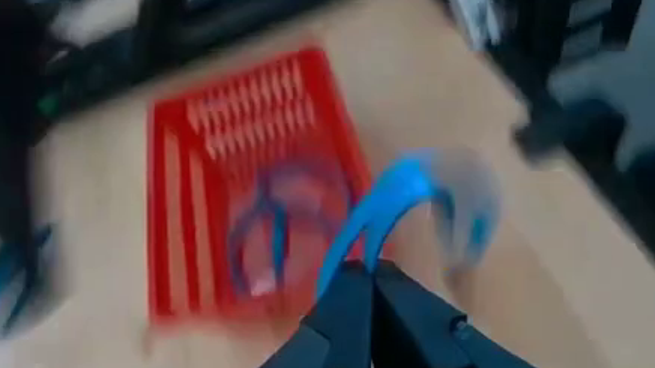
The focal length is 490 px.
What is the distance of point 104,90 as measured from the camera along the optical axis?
0.401 meters

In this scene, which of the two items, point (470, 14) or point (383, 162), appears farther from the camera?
point (470, 14)

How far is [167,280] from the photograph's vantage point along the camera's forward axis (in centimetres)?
23.0

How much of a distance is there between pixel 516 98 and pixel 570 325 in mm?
142

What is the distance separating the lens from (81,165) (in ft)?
1.221

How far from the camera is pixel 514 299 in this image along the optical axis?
0.757 feet

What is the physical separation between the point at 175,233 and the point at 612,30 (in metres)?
0.475

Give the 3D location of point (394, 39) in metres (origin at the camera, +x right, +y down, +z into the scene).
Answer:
(0.049, -0.105, 0.358)

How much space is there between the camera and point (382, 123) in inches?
12.44

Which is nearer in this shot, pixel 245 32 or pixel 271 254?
pixel 271 254

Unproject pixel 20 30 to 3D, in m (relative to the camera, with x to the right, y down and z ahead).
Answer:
(-0.078, -0.039, 0.124)

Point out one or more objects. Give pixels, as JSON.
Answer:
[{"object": "blue rubber band", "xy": [386, 202]}]

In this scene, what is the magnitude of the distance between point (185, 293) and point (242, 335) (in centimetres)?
4.3

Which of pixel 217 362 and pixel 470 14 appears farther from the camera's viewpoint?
pixel 470 14

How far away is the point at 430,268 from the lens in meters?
0.251

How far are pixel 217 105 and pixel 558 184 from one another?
20.4 centimetres

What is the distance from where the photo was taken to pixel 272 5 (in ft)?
1.309

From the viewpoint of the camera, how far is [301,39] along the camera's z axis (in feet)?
1.272
